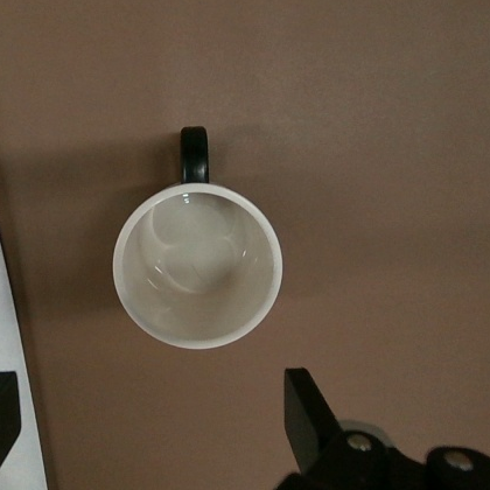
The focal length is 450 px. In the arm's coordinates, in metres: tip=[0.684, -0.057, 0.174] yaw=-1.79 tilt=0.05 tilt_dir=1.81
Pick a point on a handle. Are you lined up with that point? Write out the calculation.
Handle: pixel (194, 139)
Spot straight below the gripper: (175, 259)
Offset right in the picture ≈ 0.015 m
Offset up in the picture ≈ 0.087 m
Picture right, in the arm's axes = (cos(yaw), sin(yaw)) = (cos(-1.79), sin(-1.79)) = (-0.217, -0.976)
Picture up, in the arm's axes = (-sin(yaw), cos(yaw)) = (0.976, -0.217)
Move = offset right × picture right + offset up × picture up = 0.015 × (-0.217, -0.976) + 0.087 × (0.976, -0.217) = (0.082, -0.034) m
New position = tip + move = (0.684, -0.057) + (0.082, -0.034) = (0.766, -0.091) m
Distance to move = √(0.082² + (-0.034)²) = 0.089 m
Lined up (within 0.02 m)? 0.089 ≥ 0.02, so no
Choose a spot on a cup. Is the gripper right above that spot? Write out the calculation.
Cup: pixel (196, 259)
Spot straight below the gripper: (175, 259)
Offset right in the picture ≈ 0.016 m
Offset up in the picture ≈ -0.001 m
Picture right, in the arm's axes = (cos(yaw), sin(yaw)) = (cos(-1.79), sin(-1.79)) = (-0.217, -0.976)
Picture up, in the arm's axes = (-sin(yaw), cos(yaw)) = (0.976, -0.217)
Move = offset right × picture right + offset up × picture up = 0.016 × (-0.217, -0.976) + (-0.001) × (0.976, -0.217) = (-0.004, -0.015) m
New position = tip + move = (0.684, -0.057) + (-0.004, -0.015) = (0.680, -0.072) m
Distance to move = √((-0.004)² + (-0.015)²) = 0.016 m
Lined up (within 0.02 m)? 0.016 < 0.02, so yes
